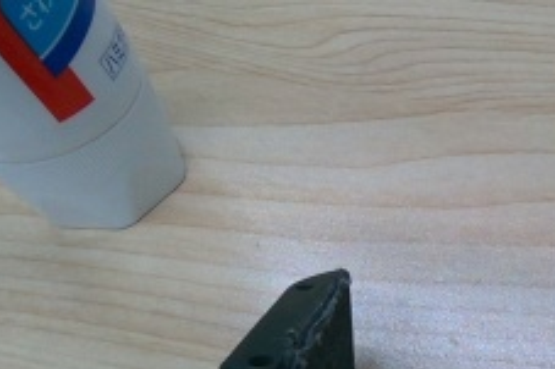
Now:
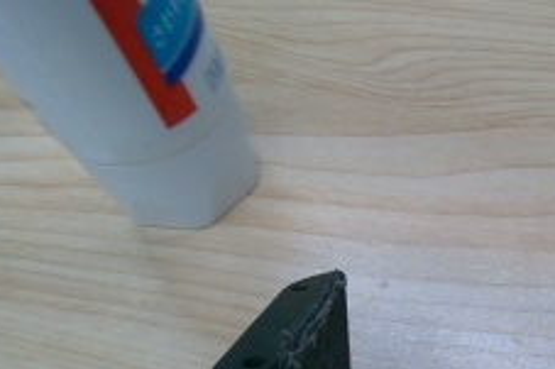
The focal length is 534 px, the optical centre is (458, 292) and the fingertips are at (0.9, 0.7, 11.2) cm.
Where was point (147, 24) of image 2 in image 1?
[15, 4]
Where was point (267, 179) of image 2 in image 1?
[195, 174]
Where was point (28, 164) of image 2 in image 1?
out of view
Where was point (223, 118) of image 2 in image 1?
[131, 109]
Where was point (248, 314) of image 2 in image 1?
[168, 320]
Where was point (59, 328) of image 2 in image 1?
out of view
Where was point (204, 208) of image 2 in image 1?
[121, 207]
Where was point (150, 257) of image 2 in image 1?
[65, 261]
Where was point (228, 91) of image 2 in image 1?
[136, 79]
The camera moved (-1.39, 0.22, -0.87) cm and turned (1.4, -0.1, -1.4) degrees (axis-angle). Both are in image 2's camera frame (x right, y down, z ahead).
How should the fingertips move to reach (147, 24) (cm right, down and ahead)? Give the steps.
In image 1: (15, 4)
Lens distortion: small
With the camera's turn undone = (15, 4) rotated by (-1.4, 0.1, 1.4) degrees = (29, 11)
Disparity in x = 29 - 147 = -118 px
Pixels from centre = 29 - 458 = -429 px
Depth = (focal length × move right - pixels from centre × move ahead) / disparity = (534 × (-1.39) - (-429) × (-0.87)) / (-118) = (-742.26 - 373.23) / (-118) = -1115.49 / (-118) = 9.5 cm
Right of the camera = (x - centre x) × depth / focal length = (147 - 458) × 9.5 / 534 = -5.5 cm
Down from the camera = (y - centre y) × depth / focal length = (24 - 292) × 9.5 / 534 = -4.8 cm
Offset = (right, down, depth) - fingertips = (-5.5, -4.8, 9.5) - (0.9, 0.7, 11.2) = (-6.4, -5.5, -1.7) cm
Would closing now pinch that exact spot? no
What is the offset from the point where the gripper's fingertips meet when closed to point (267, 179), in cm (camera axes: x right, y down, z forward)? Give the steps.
In image 1: (195, 174)
Lens distortion: small
With the camera's turn undone = (195, 174) rotated by (-1.4, 0.1, 1.4) degrees = (200, 181)
Disparity in x = 200 - 267 = -67 px
Pixels from centre = 200 - 458 = -258 px
Depth = (focal length × move right - pixels from centre × move ahead) / disparity = (534 × (-1.39) - (-258) × (-0.87)) / (-67) = (-742.26 - 224.46) / (-67) = -966.72 / (-67) = 14.4 cm
Right of the camera = (x - centre x) × depth / focal length = (267 - 458) × 14.4 / 534 = -5.2 cm
Down from the camera = (y - centre y) × depth / focal length = (179 - 292) × 14.4 / 534 = -3.0 cm
Offset = (right, down, depth) - fingertips = (-5.2, -3.0, 14.4) - (0.9, 0.7, 11.2) = (-6.1, -3.7, 3.2) cm
Would closing now pinch that exact spot? no
